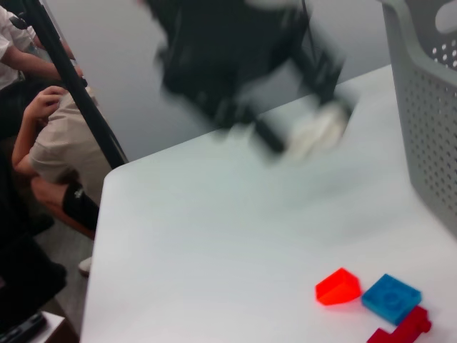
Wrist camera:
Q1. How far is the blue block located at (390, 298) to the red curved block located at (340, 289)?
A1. Around 3.8 centimetres

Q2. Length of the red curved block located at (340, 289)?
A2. Around 3.7 centimetres

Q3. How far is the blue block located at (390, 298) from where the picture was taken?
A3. Around 33.2 centimetres

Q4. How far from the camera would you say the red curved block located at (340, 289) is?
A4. Around 34.8 centimetres

